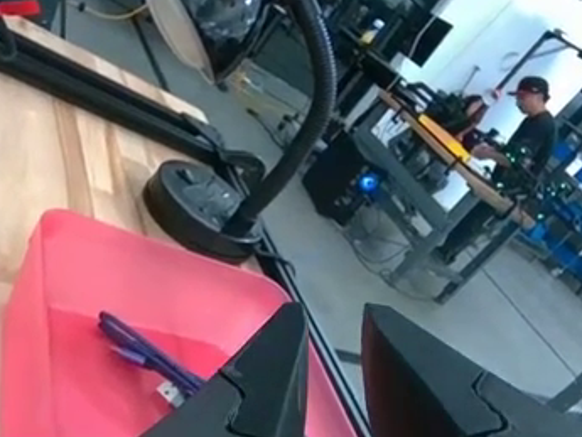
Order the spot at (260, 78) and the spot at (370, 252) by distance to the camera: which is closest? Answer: the spot at (370, 252)
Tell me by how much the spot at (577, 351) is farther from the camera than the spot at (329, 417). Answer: 3.52m
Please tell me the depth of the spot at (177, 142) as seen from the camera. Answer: 0.67m
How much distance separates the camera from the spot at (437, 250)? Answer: 3.49m
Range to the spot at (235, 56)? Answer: 0.47m
